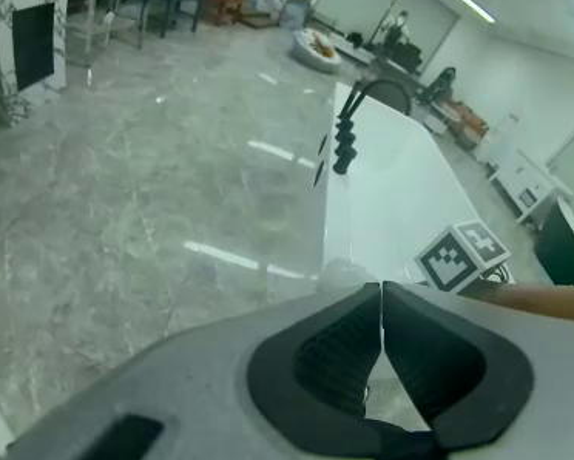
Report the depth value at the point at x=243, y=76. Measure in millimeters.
2074 mm.
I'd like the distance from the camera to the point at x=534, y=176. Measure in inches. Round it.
76 in.
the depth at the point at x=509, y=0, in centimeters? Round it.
140 cm.
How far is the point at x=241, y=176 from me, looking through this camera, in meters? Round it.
1.34 m.
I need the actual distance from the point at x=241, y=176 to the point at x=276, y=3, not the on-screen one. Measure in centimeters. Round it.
561 cm.
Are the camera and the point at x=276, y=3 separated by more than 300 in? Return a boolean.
False
